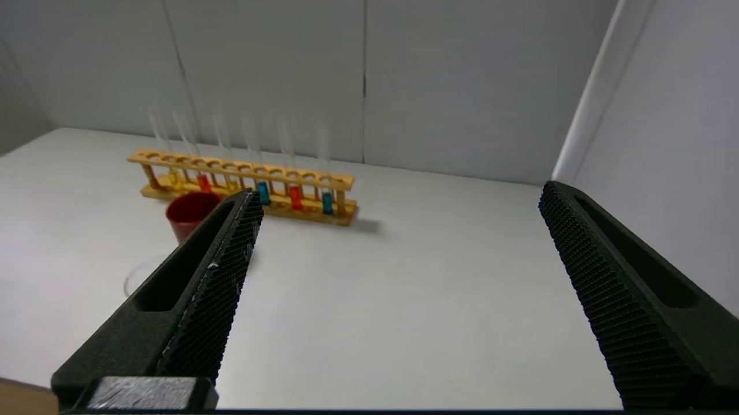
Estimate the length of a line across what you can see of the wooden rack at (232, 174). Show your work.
Real size ≈ 39.5 cm
Edge pixels: (145, 173), (355, 201)
Size in the image = √((355 - 145)² + (201 - 173)²) = 212 px
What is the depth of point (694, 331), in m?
0.071
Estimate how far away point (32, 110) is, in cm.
94.3
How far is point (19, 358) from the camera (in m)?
0.456
